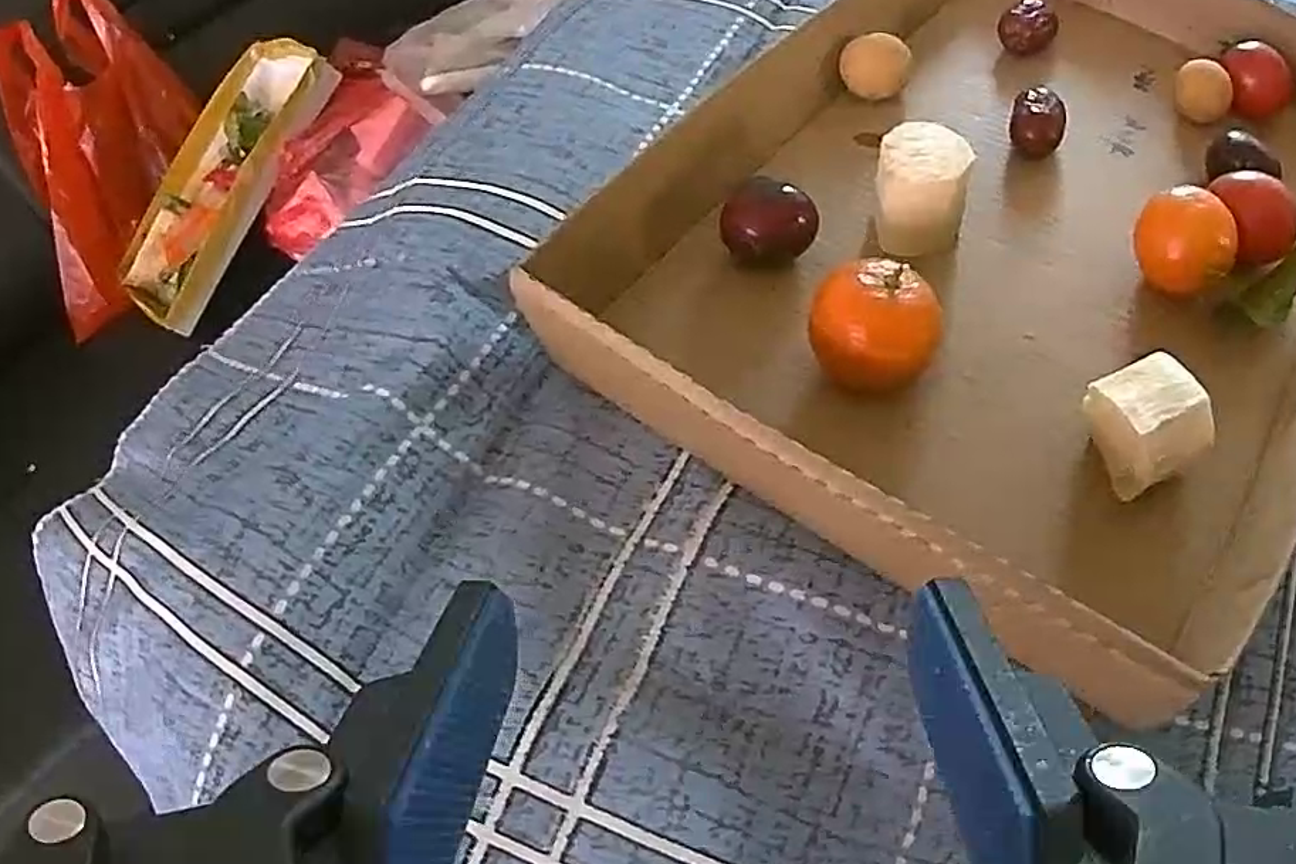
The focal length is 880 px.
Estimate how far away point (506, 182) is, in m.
0.282
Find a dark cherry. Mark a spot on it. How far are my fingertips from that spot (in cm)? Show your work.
Where the fingertips would meet: pixel (707, 602), depth ≈ 13.1 cm
Dark cherry: pixel (771, 220), depth ≈ 26.0 cm
Forward = object depth − fingertip depth = 26.0 − 13.1 = 12.9 cm
Right of the fingertips ≈ 1.9 cm
Down from the fingertips ≈ -8.1 cm
Total distance = √(forward² + right² + down²) = √(12.9² + 1.9² + (-8.1)²) = 15.4 cm
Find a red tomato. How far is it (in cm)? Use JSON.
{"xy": [1261, 73], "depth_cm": 28.4}
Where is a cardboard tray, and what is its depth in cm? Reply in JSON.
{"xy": [968, 475], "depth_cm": 22.3}
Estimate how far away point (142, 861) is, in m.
0.063
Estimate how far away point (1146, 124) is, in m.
0.301
